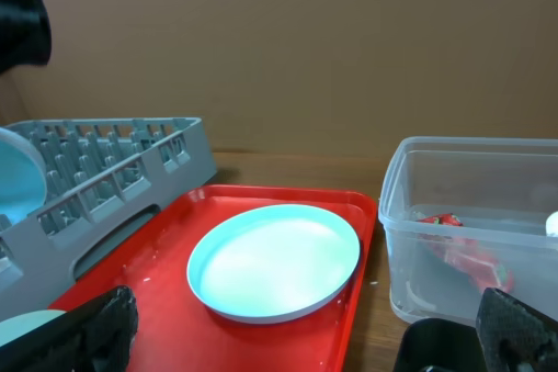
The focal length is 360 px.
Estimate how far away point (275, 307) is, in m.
0.33
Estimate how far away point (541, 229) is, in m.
0.39
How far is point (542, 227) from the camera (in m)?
0.39
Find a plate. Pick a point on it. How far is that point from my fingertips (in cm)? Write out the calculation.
Where the fingertips would meet: pixel (306, 304), depth ≈ 9.5 cm
Plate: pixel (272, 262), depth ≈ 39.4 cm
Forward = object depth − fingertip depth = 39.4 − 9.5 = 29.9 cm
Right of the fingertips ≈ -3.8 cm
Down from the fingertips ≈ 6.4 cm
Distance = √(forward² + right² + down²) = √(29.9² + (-3.8)² + 6.4²) = 30.8 cm
